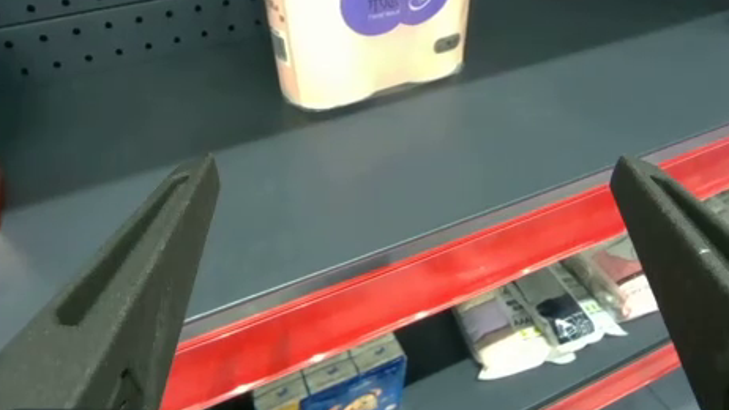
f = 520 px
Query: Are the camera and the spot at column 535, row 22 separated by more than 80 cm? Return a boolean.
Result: False
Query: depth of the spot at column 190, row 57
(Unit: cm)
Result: It's about 46.3 cm away.
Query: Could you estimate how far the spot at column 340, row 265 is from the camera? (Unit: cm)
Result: Looks like 29.4 cm.
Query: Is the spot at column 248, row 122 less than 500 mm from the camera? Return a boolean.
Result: True
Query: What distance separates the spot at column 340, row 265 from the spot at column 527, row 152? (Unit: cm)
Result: Roughly 15.8 cm.
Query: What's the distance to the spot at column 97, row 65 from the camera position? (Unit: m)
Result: Estimated at 0.446 m.
